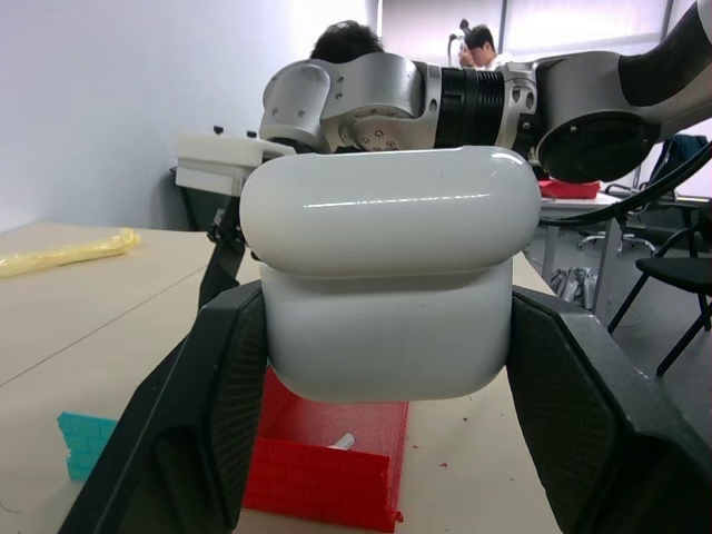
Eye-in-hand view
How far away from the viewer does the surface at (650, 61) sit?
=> 24.4 cm.
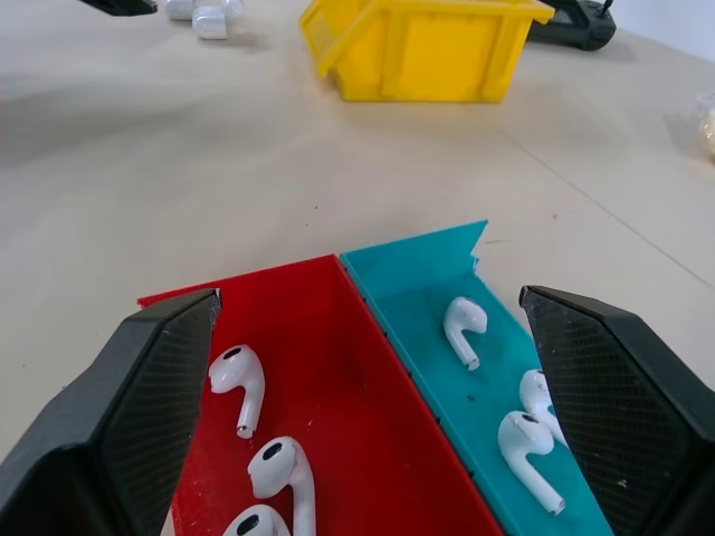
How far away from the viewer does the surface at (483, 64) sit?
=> 36.9 cm.
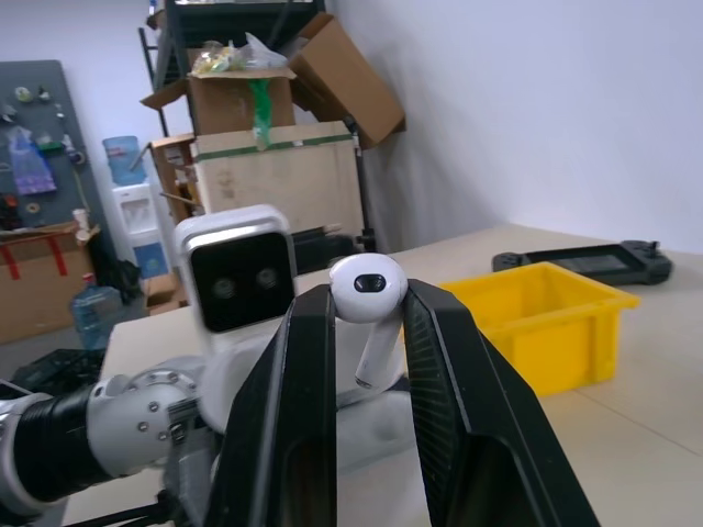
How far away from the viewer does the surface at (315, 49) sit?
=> 105.3 cm.
